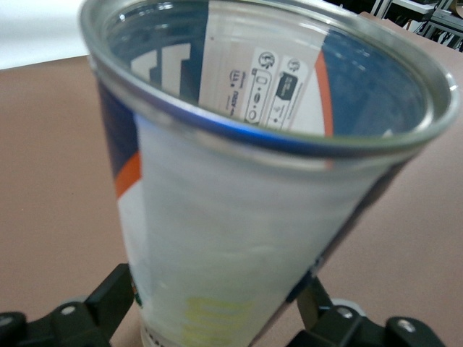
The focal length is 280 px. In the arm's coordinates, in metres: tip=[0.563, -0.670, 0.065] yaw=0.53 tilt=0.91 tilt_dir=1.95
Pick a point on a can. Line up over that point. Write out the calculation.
Can: at (246, 181)
Going straight down, the gripper lands at: (205, 321)
Offset right in the image: about -0.005 m (as if seen from straight overhead; perspective puts the point's pixel right of the landing spot)
Offset up in the image: about -0.026 m (as if seen from straight overhead; perspective puts the point's pixel above the landing spot)
Image right, in the arm's axes = (cos(yaw), sin(yaw)) = (cos(0.53), sin(0.53)) = (0.863, 0.506)
Image up, in the arm's axes = (-sin(yaw), cos(yaw)) = (-0.506, 0.863)
Move = offset right * image right + offset up * image up = -0.005 * (0.863, 0.506) + (-0.026) * (-0.506, 0.863) = (0.009, -0.025) m
Goal = tip + move = (0.563, -0.670) + (0.009, -0.025) = (0.572, -0.695) m
Distance to move = sqrt(0.009^2 + (-0.025)^2) = 0.027 m
Lined up before the move (within 0.02 m)? 0.027 >= 0.02, so no
